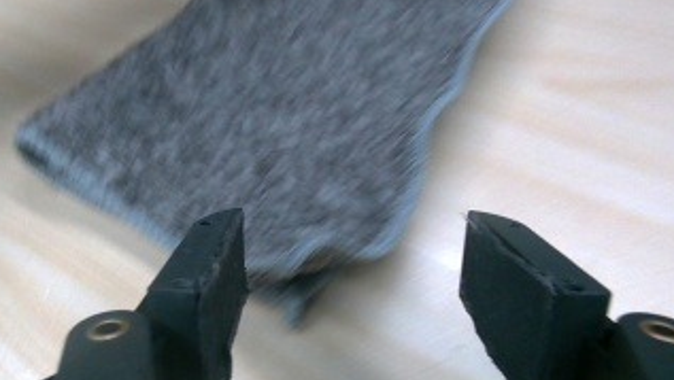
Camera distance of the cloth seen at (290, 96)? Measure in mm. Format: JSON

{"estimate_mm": 199}

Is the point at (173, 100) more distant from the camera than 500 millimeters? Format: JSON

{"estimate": false}

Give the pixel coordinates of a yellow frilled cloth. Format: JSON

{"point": null}

